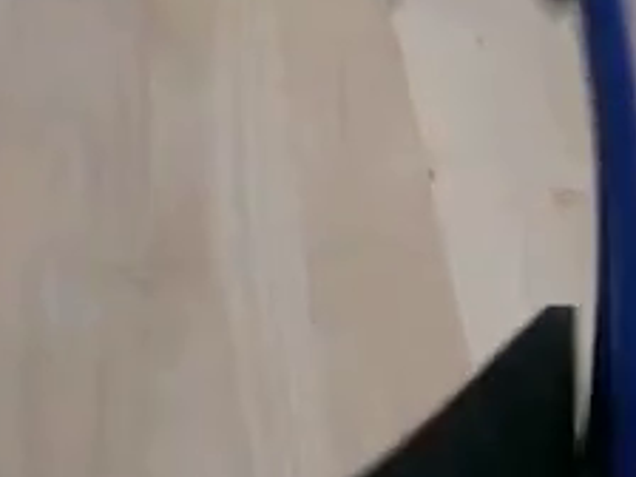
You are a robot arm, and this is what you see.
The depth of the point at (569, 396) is 0.081 metres.
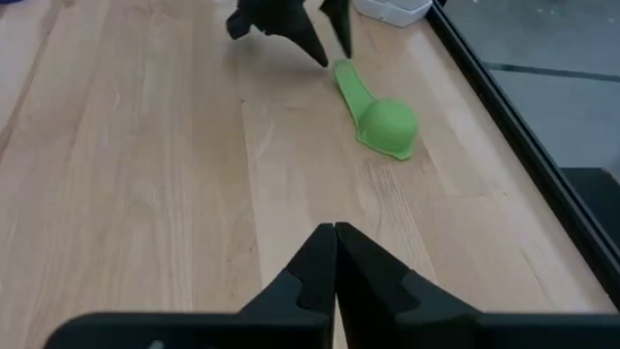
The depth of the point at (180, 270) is 0.247 metres.
